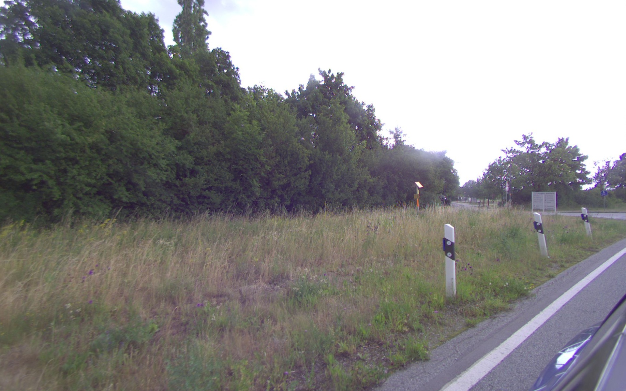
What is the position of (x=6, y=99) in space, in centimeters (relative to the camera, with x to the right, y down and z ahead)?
(-834, -245, 893)

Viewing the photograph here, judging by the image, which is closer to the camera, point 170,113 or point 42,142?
point 42,142

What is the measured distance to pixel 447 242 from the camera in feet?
29.4

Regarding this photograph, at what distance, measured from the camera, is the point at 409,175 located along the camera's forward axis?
20.9m

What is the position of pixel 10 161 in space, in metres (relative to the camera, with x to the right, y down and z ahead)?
(-8.21, -0.81, 8.91)

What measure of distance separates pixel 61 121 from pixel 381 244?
402 inches

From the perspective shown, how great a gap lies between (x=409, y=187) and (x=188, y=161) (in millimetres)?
14422

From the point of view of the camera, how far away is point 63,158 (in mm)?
10112

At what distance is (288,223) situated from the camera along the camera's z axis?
11.0 m

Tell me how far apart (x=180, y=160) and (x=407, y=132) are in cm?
5449

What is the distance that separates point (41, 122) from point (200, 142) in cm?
517

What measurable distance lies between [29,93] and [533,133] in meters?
50.1

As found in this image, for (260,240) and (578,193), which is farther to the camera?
(578,193)

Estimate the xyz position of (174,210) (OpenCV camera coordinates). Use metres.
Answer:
(-5.44, 0.75, 13.10)

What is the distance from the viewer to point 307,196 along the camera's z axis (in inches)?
639

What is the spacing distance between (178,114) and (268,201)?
5123mm

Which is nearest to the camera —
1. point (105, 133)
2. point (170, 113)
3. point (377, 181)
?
point (105, 133)

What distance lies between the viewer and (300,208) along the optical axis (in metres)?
15.9

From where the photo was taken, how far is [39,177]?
29.7 ft

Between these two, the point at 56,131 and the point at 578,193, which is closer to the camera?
the point at 56,131

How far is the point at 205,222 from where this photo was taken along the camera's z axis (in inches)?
445

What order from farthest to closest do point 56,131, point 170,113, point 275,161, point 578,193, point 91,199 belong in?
point 578,193, point 275,161, point 170,113, point 91,199, point 56,131

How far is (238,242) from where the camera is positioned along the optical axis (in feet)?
26.3
